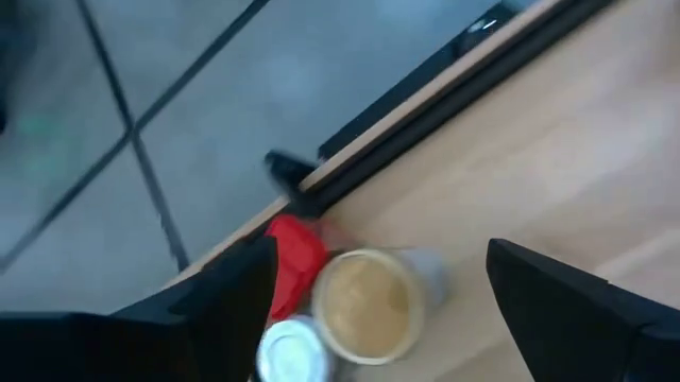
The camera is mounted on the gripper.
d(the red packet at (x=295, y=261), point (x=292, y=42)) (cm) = 138.6
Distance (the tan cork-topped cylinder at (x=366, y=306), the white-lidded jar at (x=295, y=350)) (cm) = 5.0
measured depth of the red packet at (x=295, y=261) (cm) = 22.7
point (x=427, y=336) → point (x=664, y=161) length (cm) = 20.0
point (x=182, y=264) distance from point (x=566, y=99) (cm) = 154.9
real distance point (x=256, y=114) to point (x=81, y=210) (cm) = 118.3
